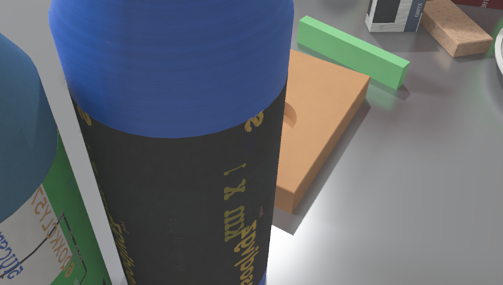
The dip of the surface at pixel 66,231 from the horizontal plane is 90 degrees.
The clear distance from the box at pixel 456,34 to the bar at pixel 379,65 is 0.054 m.
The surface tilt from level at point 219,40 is 63 degrees.
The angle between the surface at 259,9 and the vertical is 27 degrees.
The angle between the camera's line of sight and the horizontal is 45 degrees.
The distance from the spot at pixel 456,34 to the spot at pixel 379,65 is 0.077 m.
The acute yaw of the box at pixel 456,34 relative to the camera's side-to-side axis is 74 degrees.
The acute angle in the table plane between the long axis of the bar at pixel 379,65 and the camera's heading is 51 degrees.
